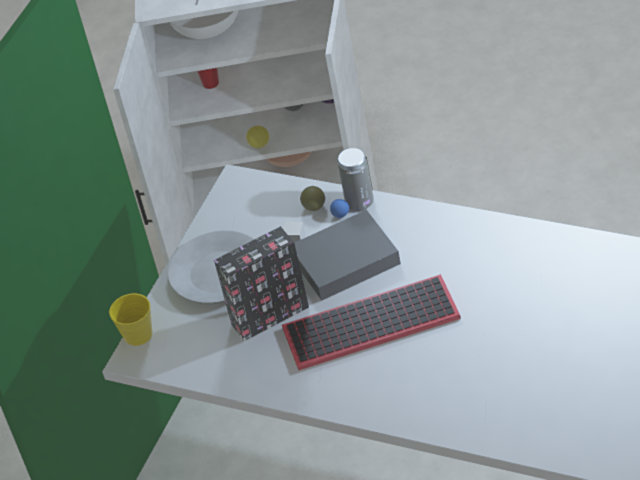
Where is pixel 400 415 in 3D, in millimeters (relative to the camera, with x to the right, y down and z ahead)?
(162, 353, 3961)

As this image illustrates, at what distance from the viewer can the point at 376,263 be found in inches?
166.06

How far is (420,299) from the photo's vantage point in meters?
4.16

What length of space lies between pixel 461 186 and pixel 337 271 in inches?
59.90

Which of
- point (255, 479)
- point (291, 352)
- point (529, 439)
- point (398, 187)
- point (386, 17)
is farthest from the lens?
point (386, 17)

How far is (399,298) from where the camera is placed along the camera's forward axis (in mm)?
4166

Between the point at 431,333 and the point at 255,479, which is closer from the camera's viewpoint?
the point at 431,333

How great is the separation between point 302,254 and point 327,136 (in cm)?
114.6

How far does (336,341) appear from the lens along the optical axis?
410.3 cm

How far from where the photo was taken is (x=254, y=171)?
453.1 cm

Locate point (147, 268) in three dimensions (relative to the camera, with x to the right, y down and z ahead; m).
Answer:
(-0.433, 0.072, 4.937)

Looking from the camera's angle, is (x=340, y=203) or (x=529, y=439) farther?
(x=340, y=203)

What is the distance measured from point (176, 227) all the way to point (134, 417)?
58.2cm

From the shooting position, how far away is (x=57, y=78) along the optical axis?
435.9cm

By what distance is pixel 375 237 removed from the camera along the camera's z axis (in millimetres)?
4263

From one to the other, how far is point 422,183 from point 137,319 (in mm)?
1655

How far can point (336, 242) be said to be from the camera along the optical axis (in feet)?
14.01
